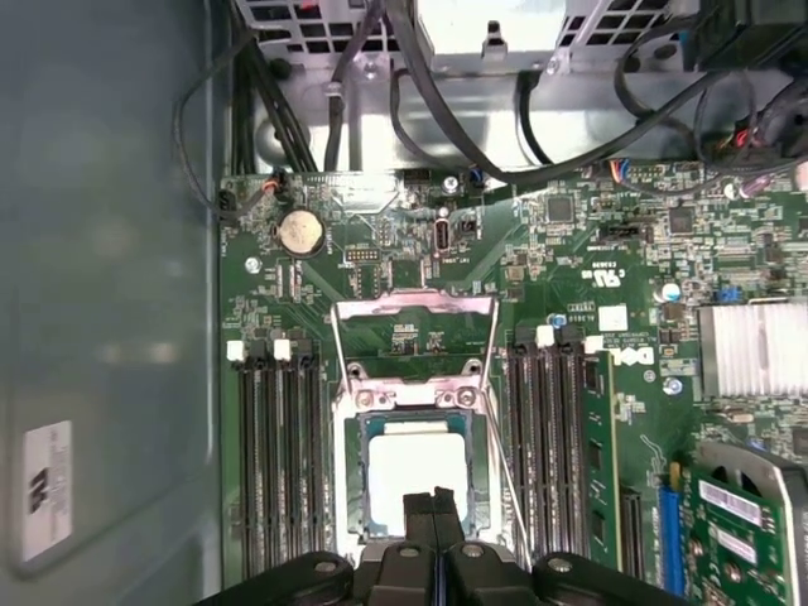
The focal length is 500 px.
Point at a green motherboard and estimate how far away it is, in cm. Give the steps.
Location: (486, 340)
Endpoints: (221, 385), (706, 385)
Apparent size = 706 − 221 = 485 px
True size ≈ 22.6 cm
Distance from the camera = focal length × true size ÷ apparent size = 500 × 22.6 ÷ 485 = 23.3 cm
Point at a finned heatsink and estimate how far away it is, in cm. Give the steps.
Location: (753, 344)
Endpoints: (752, 304), (755, 396)
Apparent size = √((755 − 752)² + (396 − 304)²) = 92 px
True size ≈ 4.2 cm
Distance from the camera = focal length × true size ÷ apparent size = 500 × 4.2 ÷ 92 = 22.8 cm
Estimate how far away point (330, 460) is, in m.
0.23
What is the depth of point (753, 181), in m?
0.24
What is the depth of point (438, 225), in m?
0.23
